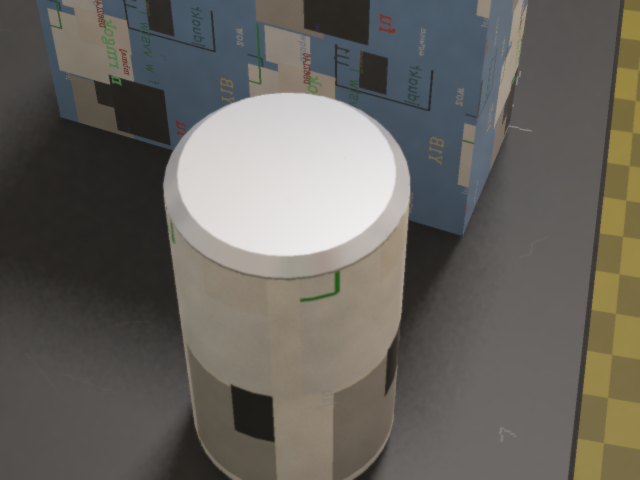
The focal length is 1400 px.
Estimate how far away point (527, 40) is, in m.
0.581
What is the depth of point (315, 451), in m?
0.423
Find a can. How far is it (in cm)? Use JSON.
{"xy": [289, 283], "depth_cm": 35.6}
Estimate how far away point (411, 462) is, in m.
0.456
